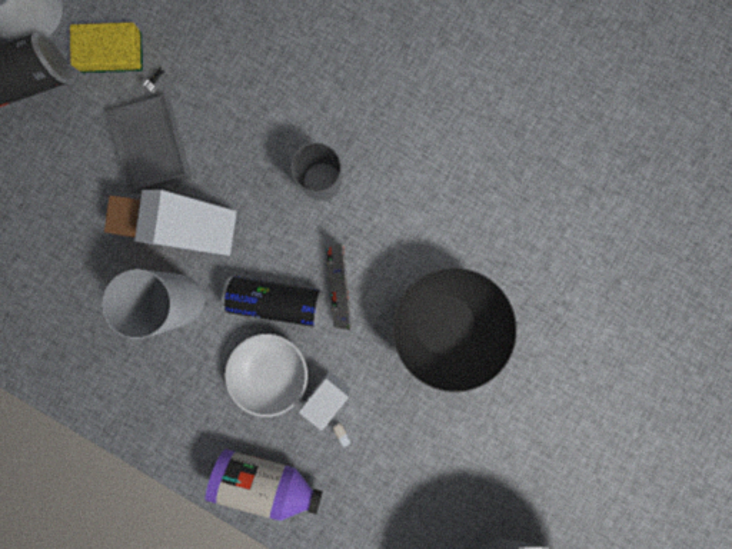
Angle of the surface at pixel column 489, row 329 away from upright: 42°
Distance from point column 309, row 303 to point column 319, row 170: 19.9 cm
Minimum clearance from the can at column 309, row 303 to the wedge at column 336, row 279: 1.2 cm
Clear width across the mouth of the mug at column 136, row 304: 8.1 cm
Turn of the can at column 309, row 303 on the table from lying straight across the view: 9°
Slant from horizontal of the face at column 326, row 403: 0°
